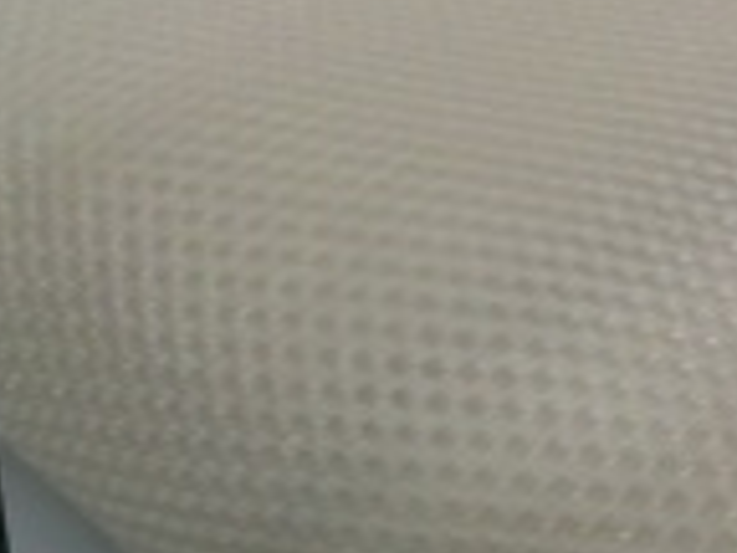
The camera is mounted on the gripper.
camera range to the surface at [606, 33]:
8 in
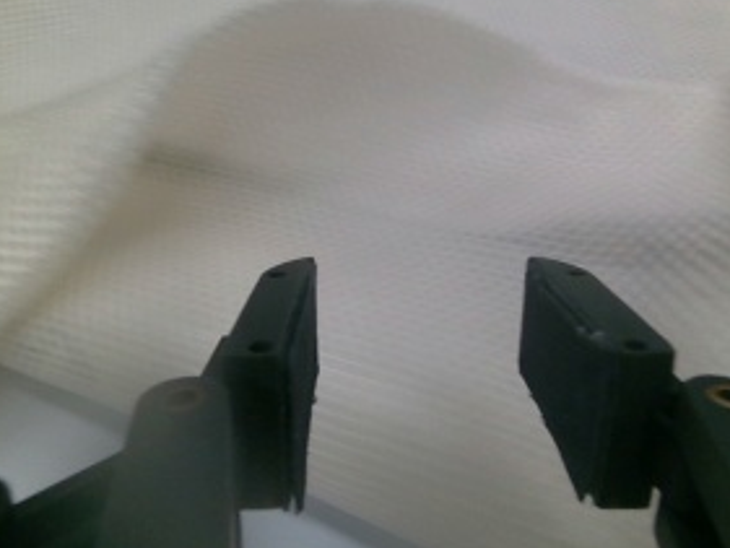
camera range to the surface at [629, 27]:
11 in
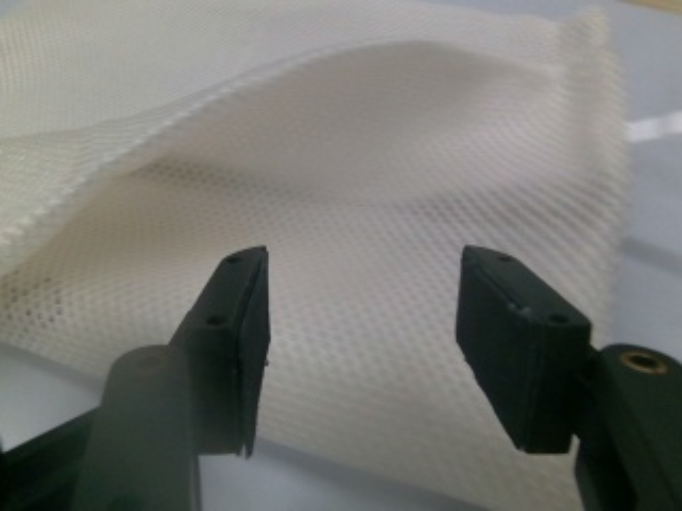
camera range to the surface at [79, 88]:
11 in
